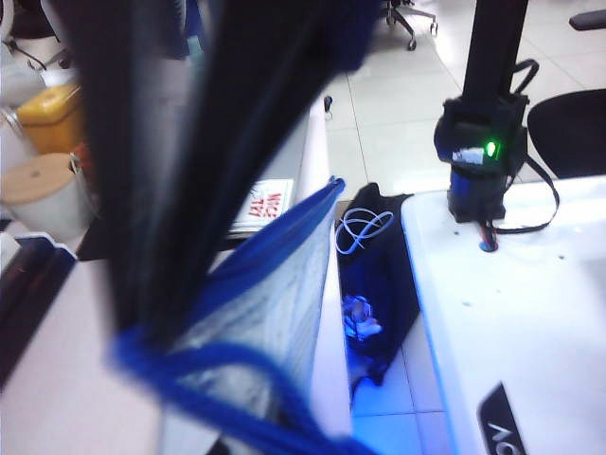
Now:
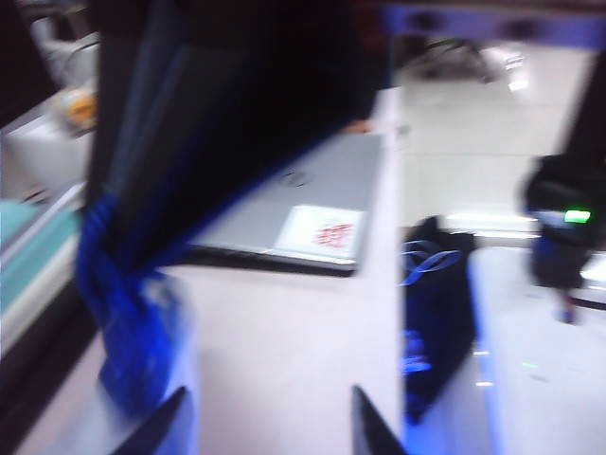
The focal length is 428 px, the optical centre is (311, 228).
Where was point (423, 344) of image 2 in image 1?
[371, 308]
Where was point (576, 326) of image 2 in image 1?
[497, 253]
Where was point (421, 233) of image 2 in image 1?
[361, 201]
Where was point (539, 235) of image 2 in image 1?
[457, 176]
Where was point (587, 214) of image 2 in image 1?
[492, 148]
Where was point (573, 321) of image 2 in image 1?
[495, 249]
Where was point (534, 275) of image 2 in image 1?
[456, 215]
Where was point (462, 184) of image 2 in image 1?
[397, 152]
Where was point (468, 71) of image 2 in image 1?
[394, 41]
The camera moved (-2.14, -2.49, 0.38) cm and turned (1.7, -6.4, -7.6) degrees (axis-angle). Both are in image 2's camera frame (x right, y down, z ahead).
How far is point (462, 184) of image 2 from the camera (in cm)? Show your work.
In image 1: (397, 152)
Lens distortion: small
Without the rotation = (397, 152) rotated by (-1.7, 6.4, 7.6) degrees = (456, 178)
Disparity in x = 456 - 462 = -6 px, too small to triangulate
Depth ≈ 207.0 cm
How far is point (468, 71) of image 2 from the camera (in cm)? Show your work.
In image 1: (394, 41)
Lens distortion: small
Without the rotation = (394, 41) rotated by (-1.7, 6.4, 7.6) degrees = (467, 66)
Disparity in y = 66 - 71 = -5 px, too small to triangulate
Depth ≈ 320.8 cm
